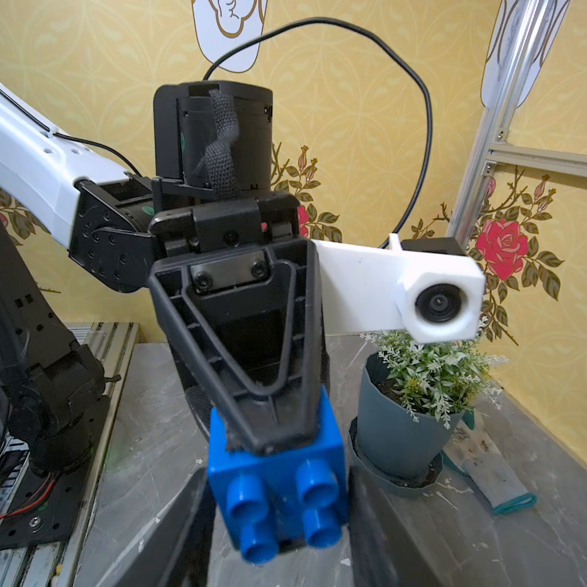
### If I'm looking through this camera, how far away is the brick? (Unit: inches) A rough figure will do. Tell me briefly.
Depth: 3 inches.

